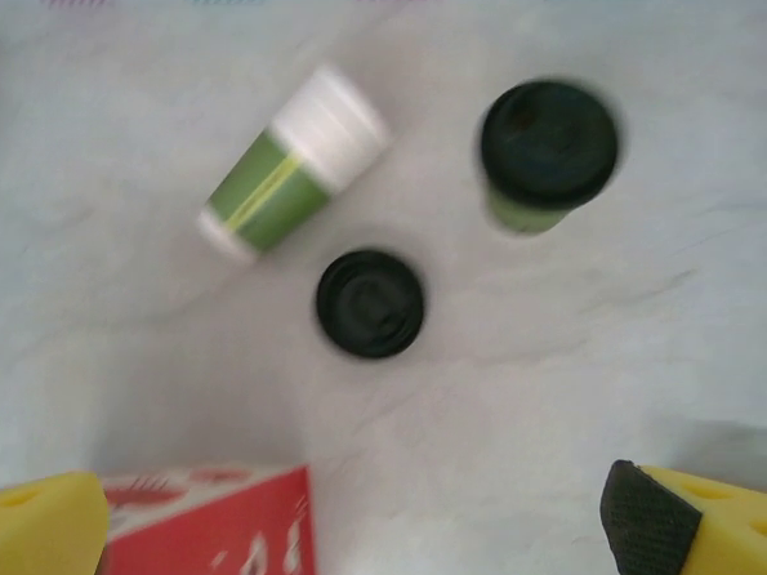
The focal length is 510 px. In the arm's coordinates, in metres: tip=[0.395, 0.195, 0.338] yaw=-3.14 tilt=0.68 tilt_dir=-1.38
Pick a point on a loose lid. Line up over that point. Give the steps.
Loose lid: pixel (370, 303)
Where the gripper would land: (417, 432)
Offset right in the image ≈ -0.034 m
Offset up in the image ≈ 0.103 m
Image right, in the arm's axes = (cos(yaw), sin(yaw)) = (cos(-3.14), sin(-3.14)) = (-1.000, -0.002)
Image up, in the arm's axes = (-sin(yaw), cos(yaw)) = (0.002, -1.000)
Move = offset right × image right + offset up × image up = -0.034 × (-1.000, -0.002) + 0.103 × (0.002, -1.000) = (0.034, -0.103) m
New position = tip + move = (0.395, 0.195) + (0.034, -0.103) = (0.429, 0.092) m
Length of the move = √(0.034² + (-0.103)²) = 0.108 m
Lined up before moving (within 0.02 m)? 0.108 ≥ 0.02, so no
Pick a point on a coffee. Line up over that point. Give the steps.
Coffee: pixel (548, 148)
Where the gripper would land: (417, 432)
Offset right in the image ≈ 0.090 m
Offset up in the image ≈ 0.171 m
Image right, in the arm's axes = (cos(yaw), sin(yaw)) = (cos(-3.14), sin(-3.14)) = (-1.000, -0.002)
Image up, in the arm's axes = (-sin(yaw), cos(yaw)) = (0.002, -1.000)
Move = offset right × image right + offset up × image up = 0.090 × (-1.000, -0.002) + 0.171 × (0.002, -1.000) = (-0.090, -0.171) m
New position = tip + move = (0.395, 0.195) + (-0.090, -0.171) = (0.305, 0.024) m
Length of the move = √((-0.090)² + (-0.171)²) = 0.193 m
Lined up before moving (within 0.02 m)? 0.193 ≥ 0.02, so no
